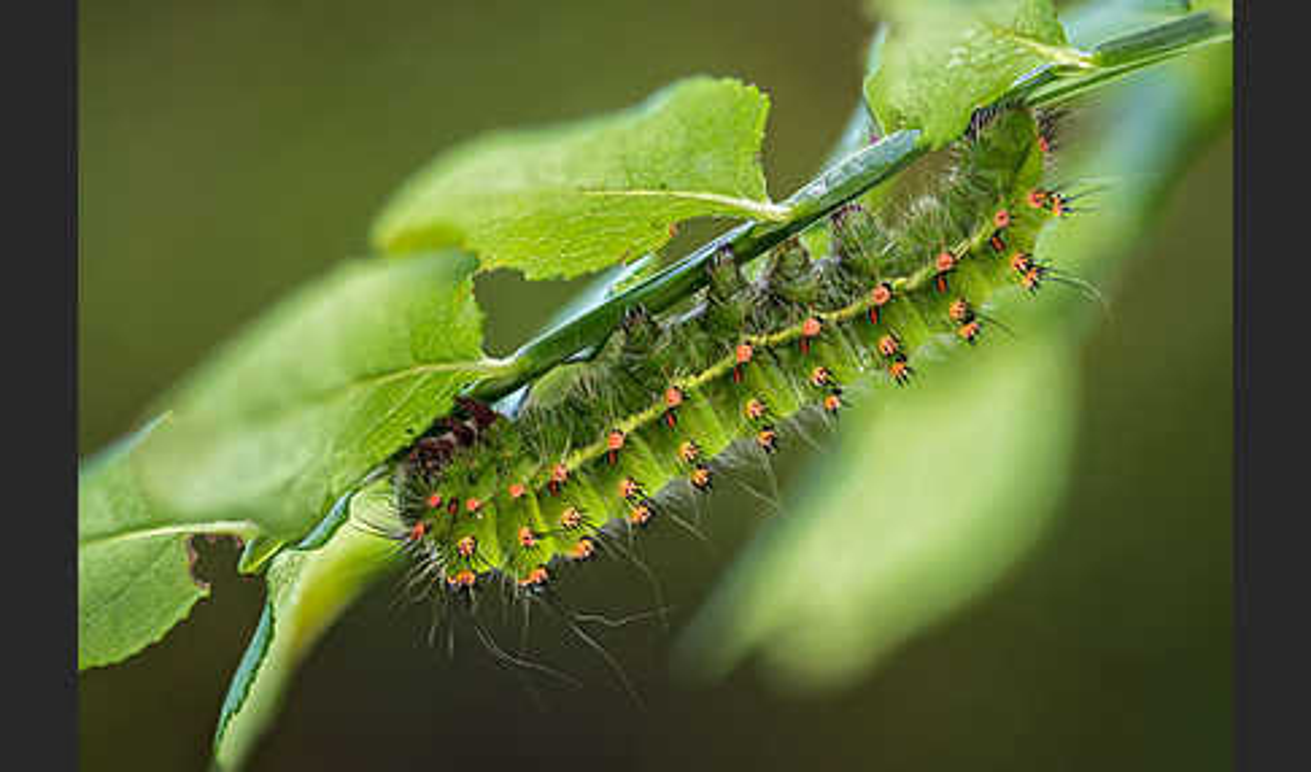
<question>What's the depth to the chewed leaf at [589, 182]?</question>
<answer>135 mm.</answer>
